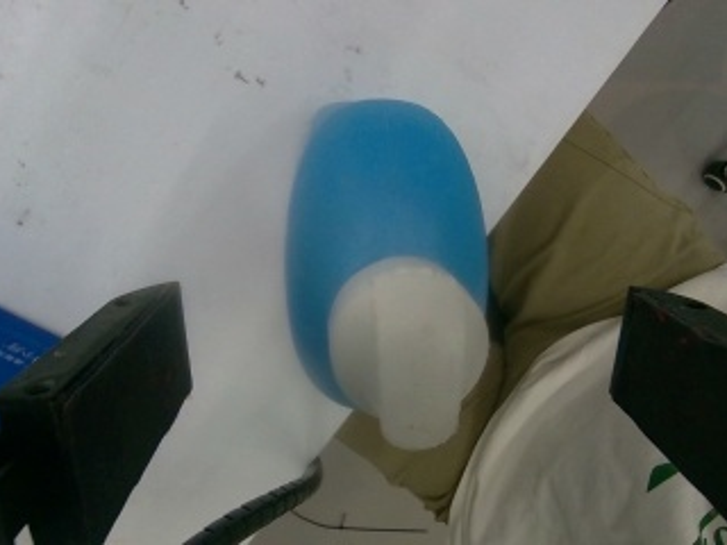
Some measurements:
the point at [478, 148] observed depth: 270 millimeters.
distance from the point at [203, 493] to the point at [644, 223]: 408 millimeters.
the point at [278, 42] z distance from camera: 243 millimeters.
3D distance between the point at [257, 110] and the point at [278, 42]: 34 millimeters.
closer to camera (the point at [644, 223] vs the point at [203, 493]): The point at [203, 493].
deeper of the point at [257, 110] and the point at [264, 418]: The point at [264, 418].
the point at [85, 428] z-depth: 63 millimeters.
